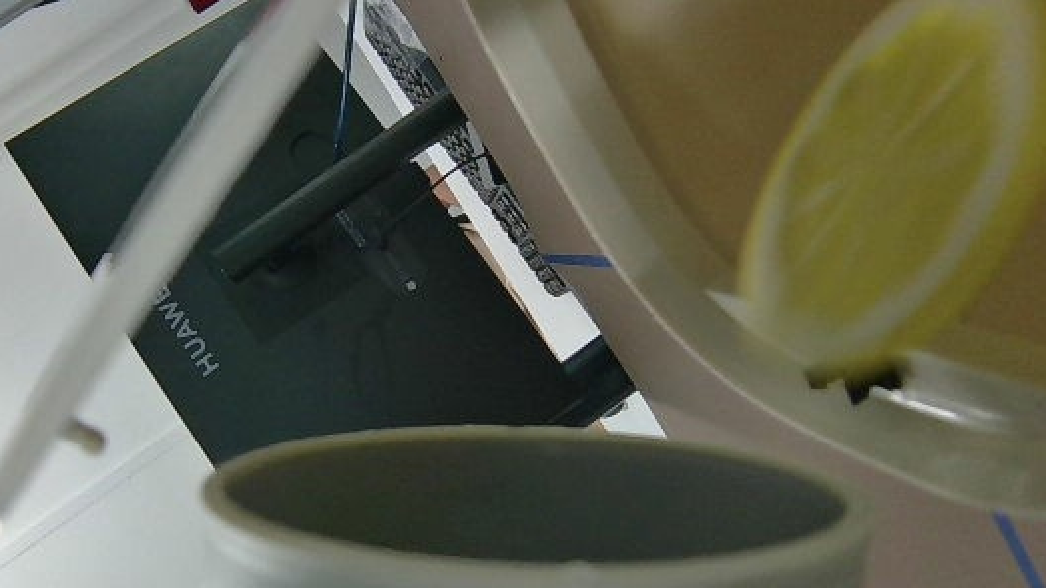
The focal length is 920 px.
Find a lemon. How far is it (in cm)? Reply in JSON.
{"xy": [855, 238], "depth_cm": 16.9}
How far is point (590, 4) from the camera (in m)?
0.187
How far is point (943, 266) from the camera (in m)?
0.158
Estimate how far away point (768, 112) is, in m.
0.188
